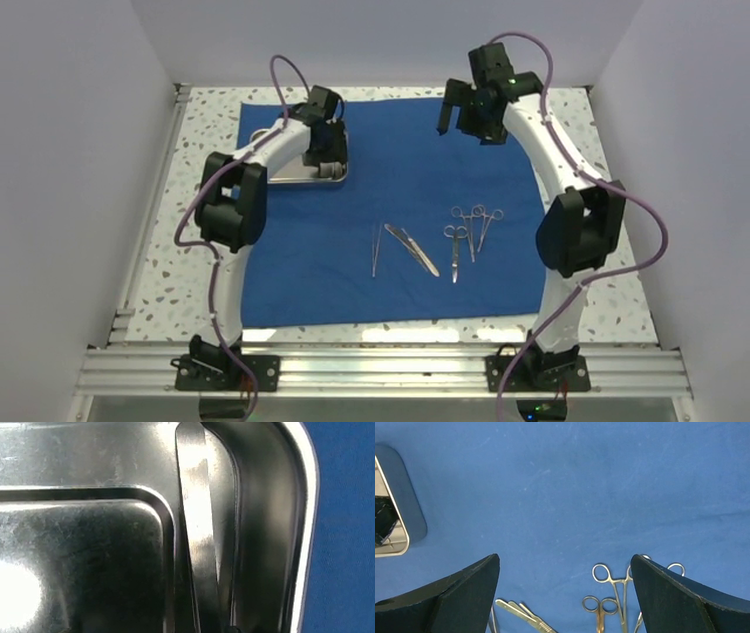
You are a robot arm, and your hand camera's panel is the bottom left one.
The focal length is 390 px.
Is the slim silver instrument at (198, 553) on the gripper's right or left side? Right
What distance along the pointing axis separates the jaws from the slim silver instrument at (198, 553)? Approx. 1.5 centimeters
